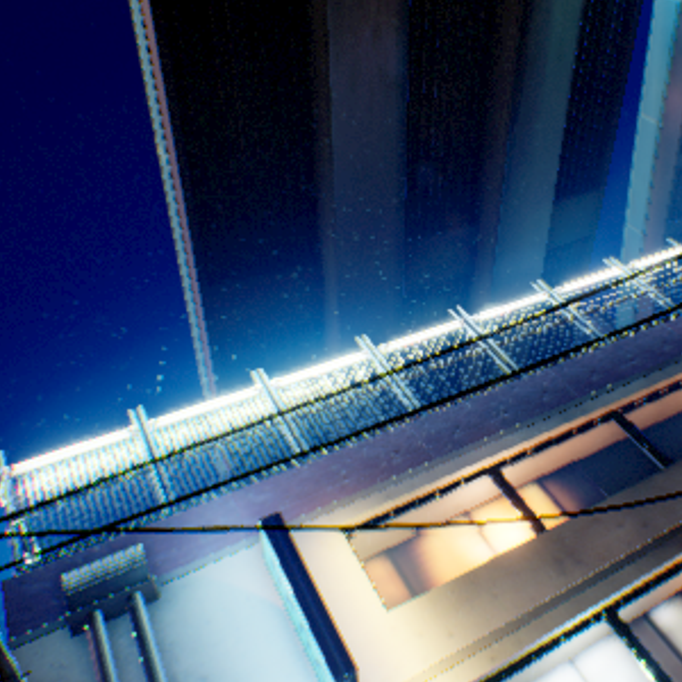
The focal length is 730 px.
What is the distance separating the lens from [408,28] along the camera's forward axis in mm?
21010

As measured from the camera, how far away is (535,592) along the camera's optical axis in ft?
33.9

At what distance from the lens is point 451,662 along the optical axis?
9679mm

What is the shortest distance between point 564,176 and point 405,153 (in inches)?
376

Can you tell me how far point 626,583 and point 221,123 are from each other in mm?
17641

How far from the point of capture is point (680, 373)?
1365 cm

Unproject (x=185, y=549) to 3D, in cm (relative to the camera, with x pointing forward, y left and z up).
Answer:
(1137, 215, -298)

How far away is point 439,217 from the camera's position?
91.5ft

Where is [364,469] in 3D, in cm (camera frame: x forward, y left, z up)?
(1229, -47, -209)

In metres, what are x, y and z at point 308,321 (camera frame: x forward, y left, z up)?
(28.34, 1.08, 0.81)

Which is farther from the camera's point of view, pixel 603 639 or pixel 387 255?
pixel 387 255

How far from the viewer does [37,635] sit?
10.5m

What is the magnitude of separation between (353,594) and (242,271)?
16930 mm

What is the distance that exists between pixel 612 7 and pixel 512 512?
2154 cm

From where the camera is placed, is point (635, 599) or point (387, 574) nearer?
point (635, 599)

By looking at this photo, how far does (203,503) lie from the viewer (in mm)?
11988

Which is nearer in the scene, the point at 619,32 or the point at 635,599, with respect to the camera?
the point at 635,599

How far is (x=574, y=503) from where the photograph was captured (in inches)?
499

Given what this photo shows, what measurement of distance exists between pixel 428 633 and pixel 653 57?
89.6ft

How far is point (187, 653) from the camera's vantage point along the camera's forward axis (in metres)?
10.1

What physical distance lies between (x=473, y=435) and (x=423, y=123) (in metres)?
15.5

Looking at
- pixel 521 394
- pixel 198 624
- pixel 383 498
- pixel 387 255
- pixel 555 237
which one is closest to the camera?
pixel 198 624

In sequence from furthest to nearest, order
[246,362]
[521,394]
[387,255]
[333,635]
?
[246,362]
[387,255]
[521,394]
[333,635]
